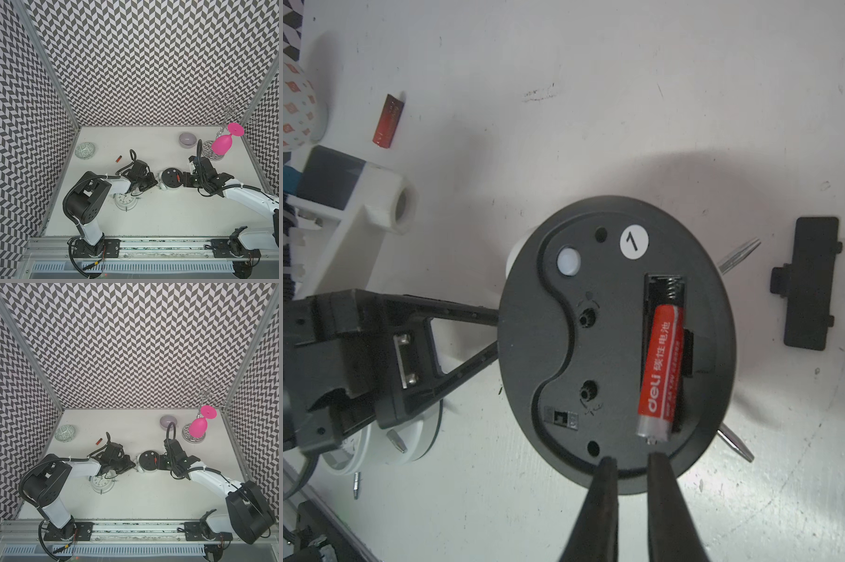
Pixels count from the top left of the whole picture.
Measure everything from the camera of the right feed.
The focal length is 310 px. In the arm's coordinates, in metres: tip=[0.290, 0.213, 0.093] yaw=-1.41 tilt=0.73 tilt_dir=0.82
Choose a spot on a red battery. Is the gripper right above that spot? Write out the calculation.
Red battery: at (660, 370)
Going straight down, the gripper lands at: (641, 445)
Offset right in the picture ≈ 0.007 m
Offset up in the picture ≈ 0.025 m
Picture right, in the arm's axes = (cos(yaw), sin(yaw)) = (cos(-1.41), sin(-1.41)) = (0.160, -0.987)
Picture up, in the arm's axes = (-sin(yaw), cos(yaw)) = (0.987, 0.160)
Move = offset right * picture right + offset up * picture up = 0.007 * (0.160, -0.987) + 0.025 * (0.987, 0.160) = (0.026, -0.003) m
New position = tip + move = (0.290, 0.213) + (0.026, -0.003) = (0.316, 0.210) m
Distance to move = sqrt(0.026^2 + (-0.003)^2) = 0.026 m
Lined up (within 0.02 m)? 0.026 >= 0.02, so no
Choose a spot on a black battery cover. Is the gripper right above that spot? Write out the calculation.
Black battery cover: at (811, 282)
Going straight down, the gripper lands at: (641, 445)
Offset right in the picture ≈ 0.058 m
Offset up in the picture ≈ 0.060 m
Picture right, in the arm's axes = (cos(yaw), sin(yaw)) = (cos(-1.41), sin(-1.41)) = (0.160, -0.987)
Picture up, in the arm's axes = (-sin(yaw), cos(yaw)) = (0.987, 0.160)
Move = offset right * picture right + offset up * picture up = 0.058 * (0.160, -0.987) + 0.060 * (0.987, 0.160) = (0.068, -0.048) m
New position = tip + move = (0.290, 0.213) + (0.068, -0.048) = (0.358, 0.165) m
Distance to move = sqrt(0.068^2 + (-0.048)^2) = 0.083 m
Lined up (within 0.02 m)? 0.083 >= 0.02, so no
